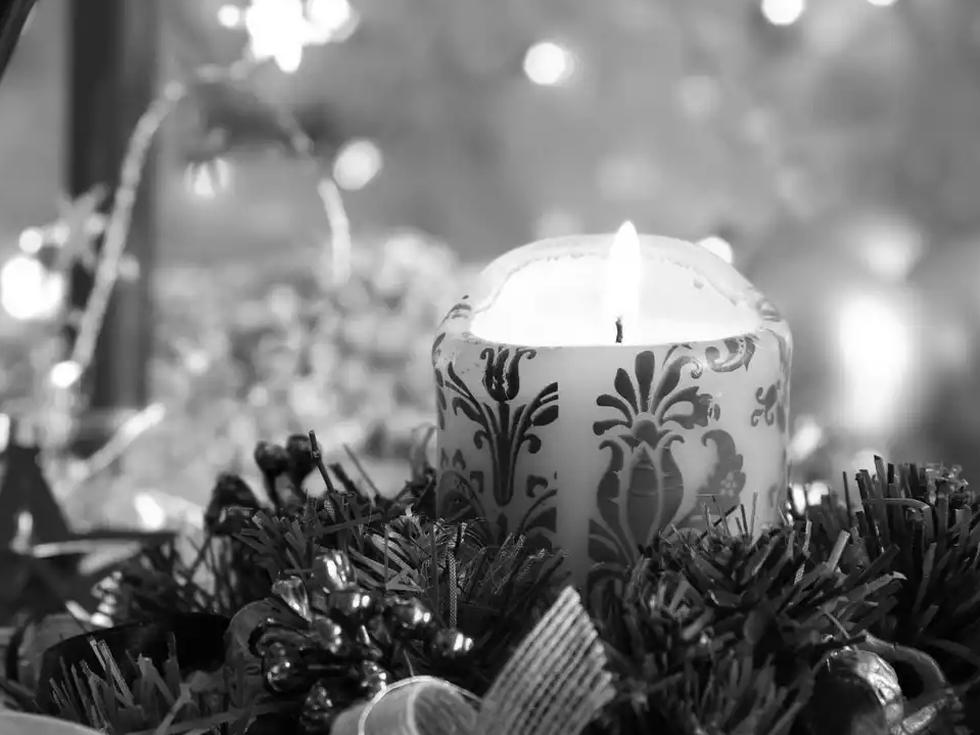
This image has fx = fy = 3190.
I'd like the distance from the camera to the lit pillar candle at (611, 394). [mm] 581 millimeters
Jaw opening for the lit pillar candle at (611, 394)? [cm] 6.4 centimeters
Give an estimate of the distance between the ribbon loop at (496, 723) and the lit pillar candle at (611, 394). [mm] 84 millimeters
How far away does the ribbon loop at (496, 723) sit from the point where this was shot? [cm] 51.9 centimeters
